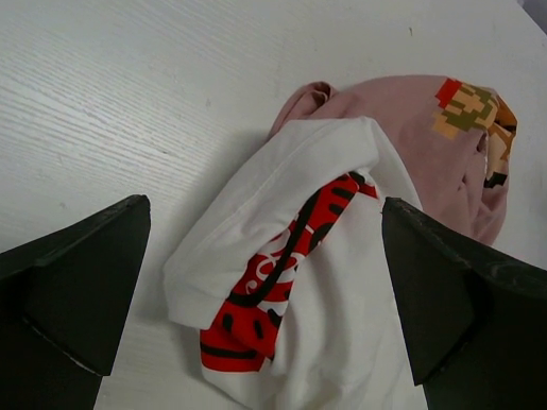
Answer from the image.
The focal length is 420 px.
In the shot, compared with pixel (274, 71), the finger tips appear lower.
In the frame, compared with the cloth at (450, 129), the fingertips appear lower.
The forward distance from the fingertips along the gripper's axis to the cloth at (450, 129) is 17.7 centimeters.
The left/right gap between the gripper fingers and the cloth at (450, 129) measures 15.9 centimeters right.
